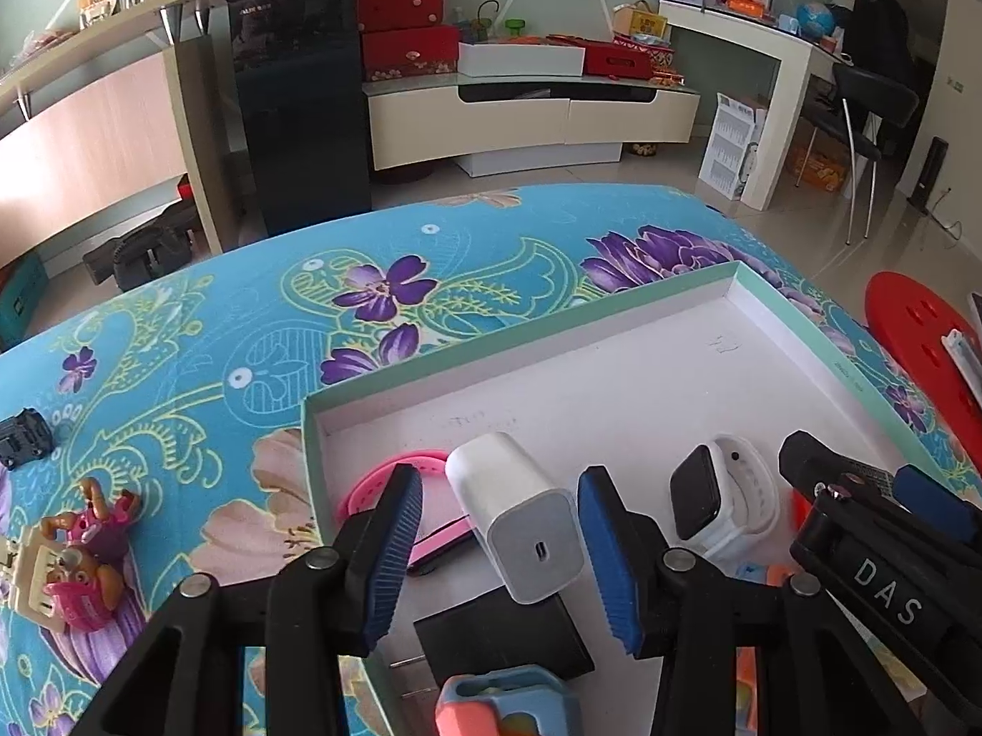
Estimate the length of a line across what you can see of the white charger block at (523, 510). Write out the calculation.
Physical size ≈ 2.5 cm
Edges: (477, 535), (566, 489)
Size in pixels = √((566 − 477)² + (535 − 489)²) = 100 px
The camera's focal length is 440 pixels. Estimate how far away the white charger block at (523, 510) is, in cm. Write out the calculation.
Distance from the camera = focal length × physical size / size in pixels = 440 × 2.5 / 100 = 11.0 cm
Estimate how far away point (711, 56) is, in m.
1.613
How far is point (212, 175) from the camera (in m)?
0.790
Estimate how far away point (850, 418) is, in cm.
21.1
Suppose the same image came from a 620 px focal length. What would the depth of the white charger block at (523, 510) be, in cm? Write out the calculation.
Distance from the camera = focal length × physical size / size in pixels = 620 × 2.5 / 100 = 15.5 cm
